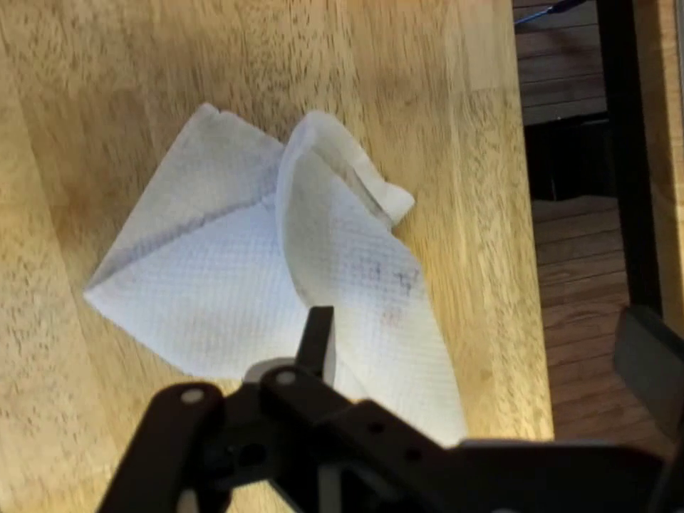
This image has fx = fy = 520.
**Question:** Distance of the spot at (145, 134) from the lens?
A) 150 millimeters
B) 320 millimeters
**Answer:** B

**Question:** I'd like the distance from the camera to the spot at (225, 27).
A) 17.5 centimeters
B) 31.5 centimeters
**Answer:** B

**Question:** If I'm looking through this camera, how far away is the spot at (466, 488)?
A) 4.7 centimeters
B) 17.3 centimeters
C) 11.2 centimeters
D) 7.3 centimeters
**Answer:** D

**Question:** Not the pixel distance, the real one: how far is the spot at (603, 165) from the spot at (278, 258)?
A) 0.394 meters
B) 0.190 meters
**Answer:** A

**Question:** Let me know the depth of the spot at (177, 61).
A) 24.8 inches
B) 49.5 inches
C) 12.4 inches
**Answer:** C

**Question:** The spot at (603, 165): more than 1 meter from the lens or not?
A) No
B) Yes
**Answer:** A

